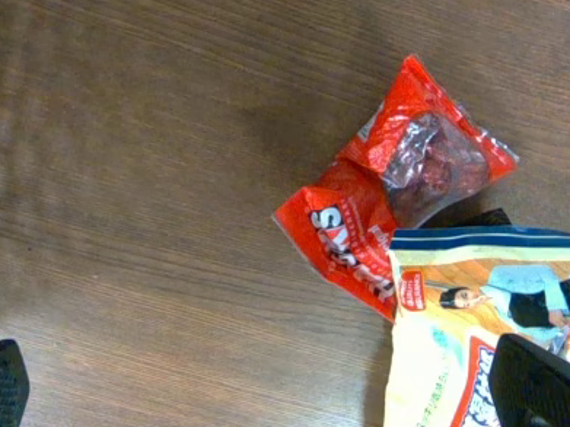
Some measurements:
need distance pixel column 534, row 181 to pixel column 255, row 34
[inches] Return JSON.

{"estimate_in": 9.0}

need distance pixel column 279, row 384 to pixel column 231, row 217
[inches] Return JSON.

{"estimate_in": 5.4}

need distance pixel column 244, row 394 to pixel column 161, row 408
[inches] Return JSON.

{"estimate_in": 2.6}

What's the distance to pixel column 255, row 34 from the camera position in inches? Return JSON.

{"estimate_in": 12.7}

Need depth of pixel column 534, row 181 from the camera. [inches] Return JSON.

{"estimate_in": 13.9}

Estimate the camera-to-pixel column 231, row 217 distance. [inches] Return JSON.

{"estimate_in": 13.6}

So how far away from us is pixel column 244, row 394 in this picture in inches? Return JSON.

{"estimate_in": 14.6}

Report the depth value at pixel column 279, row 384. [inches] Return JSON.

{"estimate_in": 14.6}

